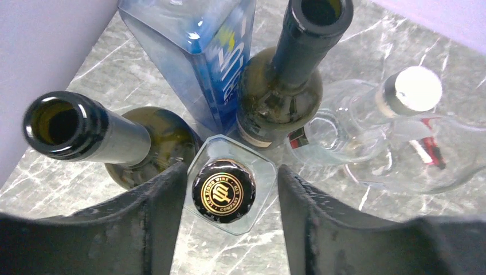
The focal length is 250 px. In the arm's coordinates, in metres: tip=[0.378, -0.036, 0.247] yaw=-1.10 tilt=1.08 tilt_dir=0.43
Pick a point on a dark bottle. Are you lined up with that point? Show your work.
Dark bottle: pixel (281, 82)
Going straight down, the gripper lands at: (232, 168)
Offset right in the picture: about 0.033 m
Offset up in the picture: about 0.058 m
Picture right, in the arm's axes = (cos(yaw), sin(yaw)) = (cos(-1.10), sin(-1.10)) = (0.454, -0.891)
Picture up, in the arm's axes = (-sin(yaw), cos(yaw)) = (0.891, 0.454)
Move = offset right * picture right + offset up * picture up = 0.033 * (0.454, -0.891) + 0.058 * (0.891, 0.454) = (0.067, -0.003) m
Target = tip + move = (0.378, -0.036) + (0.067, -0.003) = (0.445, -0.039) m
Length of the move = sqrt(0.067^2 + (-0.003)^2) = 0.067 m
Lined up (within 0.02 m)? 0.067 >= 0.02, so no
